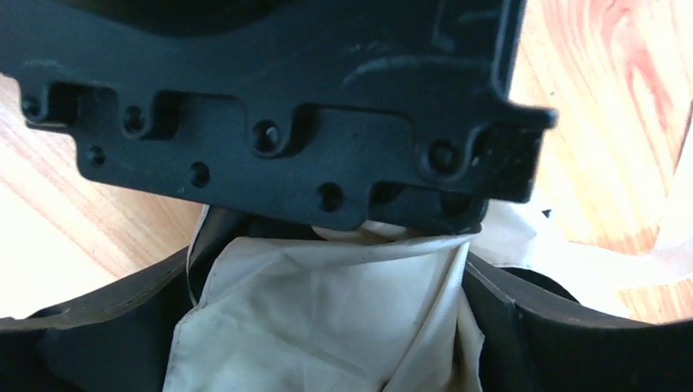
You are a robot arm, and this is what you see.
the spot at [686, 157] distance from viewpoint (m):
0.232
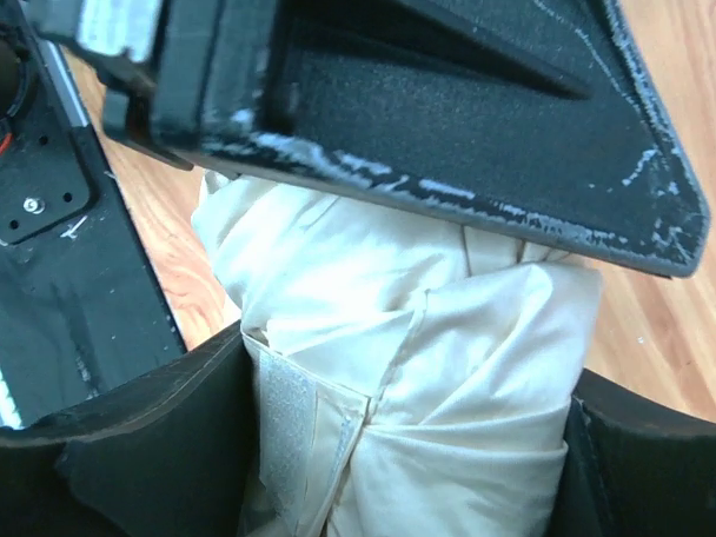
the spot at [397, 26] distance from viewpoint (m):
0.062
